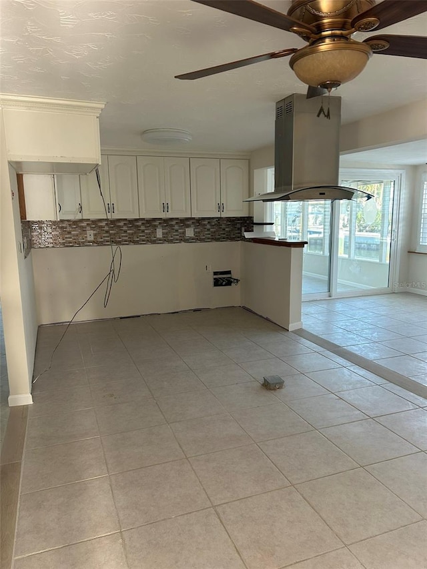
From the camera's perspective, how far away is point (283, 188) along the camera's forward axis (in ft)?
10.5

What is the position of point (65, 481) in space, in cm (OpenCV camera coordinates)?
(-77, 103, 207)

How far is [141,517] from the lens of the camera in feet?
5.97

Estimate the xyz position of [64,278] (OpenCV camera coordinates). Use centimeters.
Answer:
(-188, -8, 500)

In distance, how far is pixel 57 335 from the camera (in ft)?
15.0

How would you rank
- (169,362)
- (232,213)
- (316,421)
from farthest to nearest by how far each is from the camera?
(232,213) → (169,362) → (316,421)

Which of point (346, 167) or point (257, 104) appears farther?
point (346, 167)

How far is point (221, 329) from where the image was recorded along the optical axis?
4746mm

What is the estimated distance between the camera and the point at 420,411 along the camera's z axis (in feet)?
8.93

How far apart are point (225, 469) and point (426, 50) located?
2.11 m

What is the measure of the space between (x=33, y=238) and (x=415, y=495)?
461 centimetres

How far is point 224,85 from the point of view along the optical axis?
260 centimetres

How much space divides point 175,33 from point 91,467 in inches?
88.7

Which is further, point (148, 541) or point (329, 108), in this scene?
point (329, 108)

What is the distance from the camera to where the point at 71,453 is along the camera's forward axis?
232 cm

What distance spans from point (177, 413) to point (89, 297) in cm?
285

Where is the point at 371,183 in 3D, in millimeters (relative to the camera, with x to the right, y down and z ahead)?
(2561, -1646, 6441)

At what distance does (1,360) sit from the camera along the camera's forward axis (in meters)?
3.87

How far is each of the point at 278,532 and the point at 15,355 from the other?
7.13ft

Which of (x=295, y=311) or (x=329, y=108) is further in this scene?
(x=295, y=311)

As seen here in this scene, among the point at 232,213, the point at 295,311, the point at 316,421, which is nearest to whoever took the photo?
the point at 316,421

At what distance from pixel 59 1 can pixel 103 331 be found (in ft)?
12.0

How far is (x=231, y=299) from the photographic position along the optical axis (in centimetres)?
590
